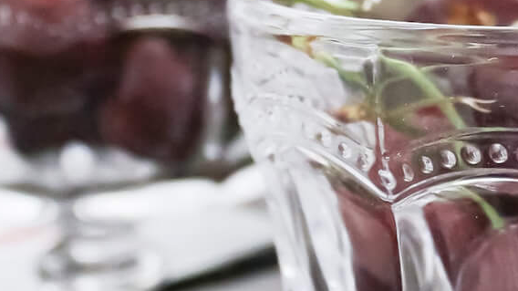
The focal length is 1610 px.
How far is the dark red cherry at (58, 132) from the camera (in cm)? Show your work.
Edge pixels: (10, 138), (97, 128)
True span ≈ 2.1 cm
Apparent span = √((97 − 10)² + (138 − 128)²) = 88 px
Depth = focal length × true span ÷ apparent span = 1610 × 2.1 ÷ 88 = 38.4 cm
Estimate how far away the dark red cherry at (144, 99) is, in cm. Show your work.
Edge pixels: (150, 35), (150, 160)
True span ≈ 3.0 cm
Apparent span = 160 − 35 = 125 px
Depth = focal length × true span ÷ apparent span = 1610 × 3.0 ÷ 125 = 38.6 cm
